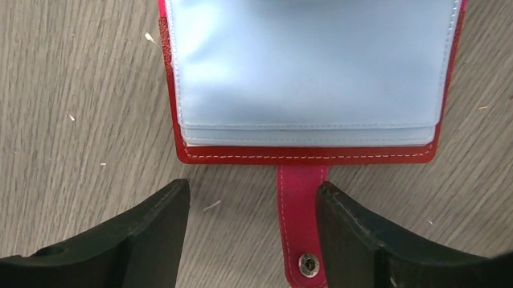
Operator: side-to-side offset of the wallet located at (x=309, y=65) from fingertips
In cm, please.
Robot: right: 2.1
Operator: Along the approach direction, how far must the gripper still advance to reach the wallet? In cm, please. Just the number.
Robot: 1.4
